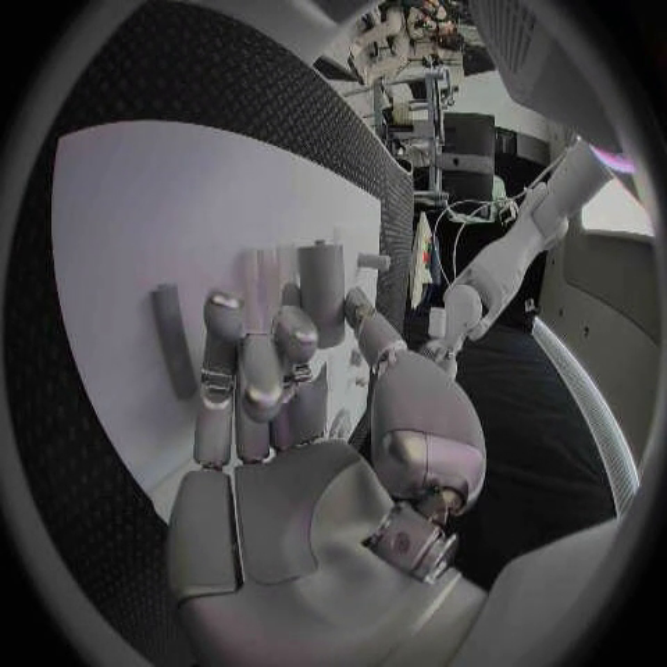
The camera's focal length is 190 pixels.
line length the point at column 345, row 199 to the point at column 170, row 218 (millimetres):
187
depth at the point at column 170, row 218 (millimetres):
72
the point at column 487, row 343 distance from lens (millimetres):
1600
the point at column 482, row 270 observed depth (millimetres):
315
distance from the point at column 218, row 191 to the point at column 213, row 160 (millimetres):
17
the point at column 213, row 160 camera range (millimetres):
82
